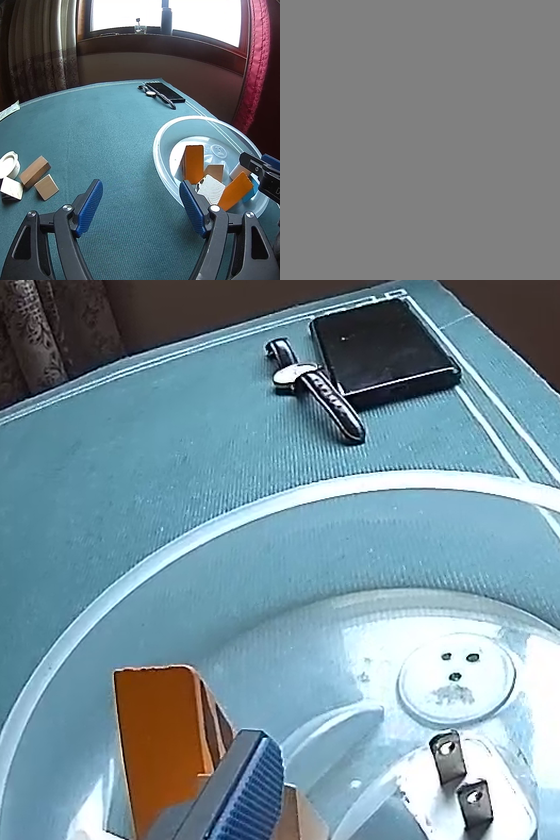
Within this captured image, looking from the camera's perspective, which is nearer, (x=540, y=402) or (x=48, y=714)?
(x=48, y=714)

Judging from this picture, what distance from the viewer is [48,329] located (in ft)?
2.975

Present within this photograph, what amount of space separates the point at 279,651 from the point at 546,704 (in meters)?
0.097

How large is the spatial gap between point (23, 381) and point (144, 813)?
940 mm

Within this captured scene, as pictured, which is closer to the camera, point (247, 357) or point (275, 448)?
point (275, 448)

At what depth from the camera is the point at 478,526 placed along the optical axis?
0.736 feet

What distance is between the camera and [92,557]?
33.2 cm

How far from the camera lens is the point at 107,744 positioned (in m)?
0.221

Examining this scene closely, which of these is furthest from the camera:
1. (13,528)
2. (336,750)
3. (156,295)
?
(156,295)

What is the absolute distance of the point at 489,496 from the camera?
0.714 ft

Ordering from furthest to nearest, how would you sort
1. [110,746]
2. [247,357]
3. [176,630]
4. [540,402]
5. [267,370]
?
[247,357]
[267,370]
[540,402]
[176,630]
[110,746]

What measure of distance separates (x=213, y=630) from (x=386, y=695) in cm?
7.6

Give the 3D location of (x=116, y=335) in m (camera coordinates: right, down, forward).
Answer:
(-0.266, -0.337, 0.957)

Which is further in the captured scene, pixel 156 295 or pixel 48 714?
pixel 156 295

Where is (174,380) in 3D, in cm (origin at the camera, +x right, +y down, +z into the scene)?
(-8.7, -13.8, 49.9)

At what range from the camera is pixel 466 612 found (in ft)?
0.729

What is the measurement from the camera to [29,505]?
0.408m

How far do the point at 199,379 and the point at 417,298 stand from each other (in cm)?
18.4

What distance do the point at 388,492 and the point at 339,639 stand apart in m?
0.056

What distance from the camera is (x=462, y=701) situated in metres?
0.192

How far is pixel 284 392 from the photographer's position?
41.9 cm

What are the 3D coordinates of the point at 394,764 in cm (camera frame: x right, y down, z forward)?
(3.2, 6.0, 18.3)

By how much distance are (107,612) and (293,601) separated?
0.071 metres
